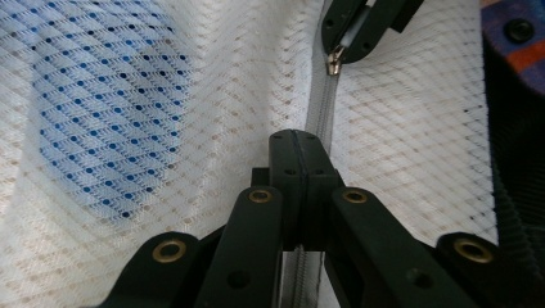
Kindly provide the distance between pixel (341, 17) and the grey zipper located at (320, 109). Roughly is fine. 4 cm.
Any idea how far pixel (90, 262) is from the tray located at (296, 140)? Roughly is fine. Tray not visible.
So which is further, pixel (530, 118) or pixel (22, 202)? Pixel (530, 118).
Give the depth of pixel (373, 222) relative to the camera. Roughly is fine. 6 cm.
